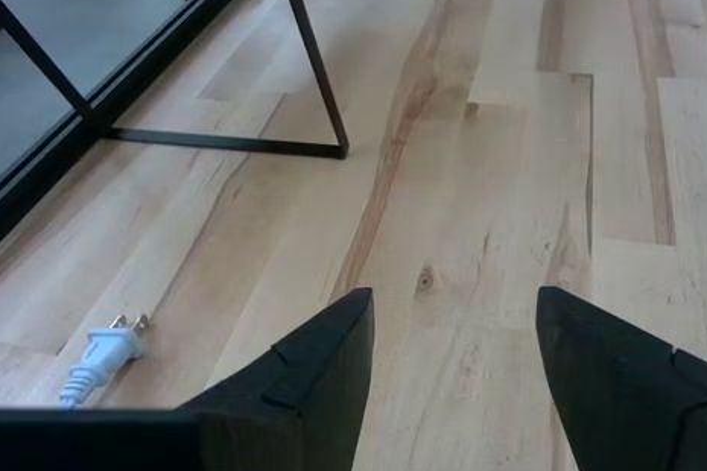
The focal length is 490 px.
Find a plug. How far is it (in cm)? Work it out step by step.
Pixel: (107, 351)
Edges: (87, 341), (116, 375)
Apparent size = √((116 - 87)² + (375 - 341)²) = 45 px
Actual size ≈ 2.2 cm
Distance = focal length · actual size / apparent size = 490 · 2.2 / 45 = 24.0 cm
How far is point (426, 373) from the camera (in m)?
0.228
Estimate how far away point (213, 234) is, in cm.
29.8
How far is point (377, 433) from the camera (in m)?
0.213
